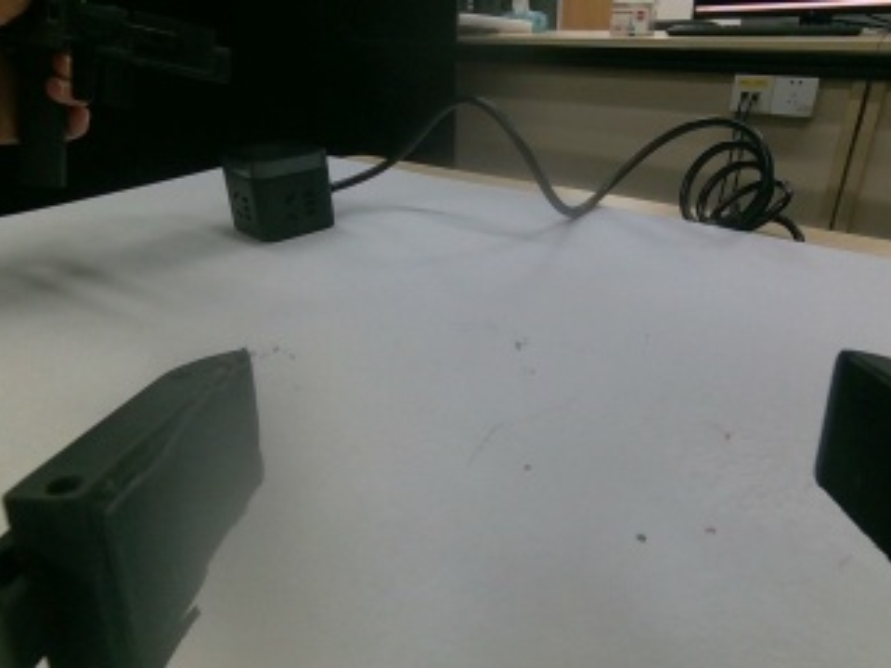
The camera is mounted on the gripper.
cube visible?
Answer:
yes
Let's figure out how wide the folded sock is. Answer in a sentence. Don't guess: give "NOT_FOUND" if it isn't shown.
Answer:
NOT_FOUND
